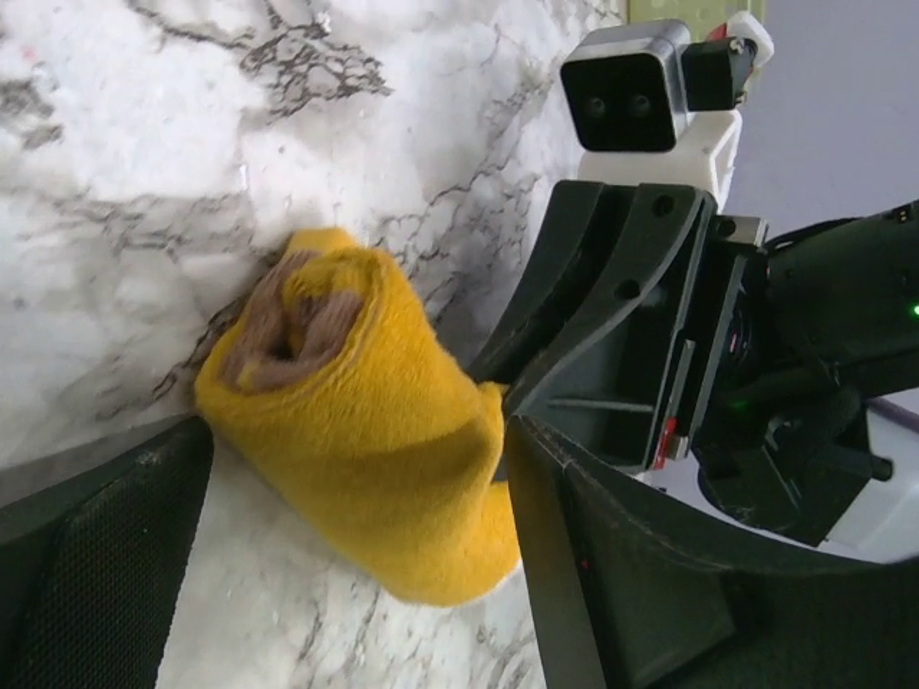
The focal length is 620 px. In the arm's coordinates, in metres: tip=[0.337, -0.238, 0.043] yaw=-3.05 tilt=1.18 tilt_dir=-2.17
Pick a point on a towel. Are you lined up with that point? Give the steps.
Towel: pixel (336, 394)
Spot straight below the gripper: (356, 429)
Error right in the picture ≈ -0.014 m
Error up in the picture ≈ 0.011 m
Picture right, in the arm's axes = (cos(yaw), sin(yaw)) = (cos(-3.05), sin(-3.05)) = (-0.996, -0.091)
Picture up, in the arm's axes = (-sin(yaw), cos(yaw)) = (0.091, -0.996)
Move = error right * picture right + error up * picture up = -0.014 * (-0.996, -0.091) + 0.011 * (0.091, -0.996) = (0.015, -0.010) m
Target = tip + move = (0.337, -0.238) + (0.015, -0.010) = (0.352, -0.248) m
Distance to move = sqrt(0.015^2 + (-0.010)^2) = 0.018 m
Lined up (within 0.02 m)? 0.018 < 0.02, so yes
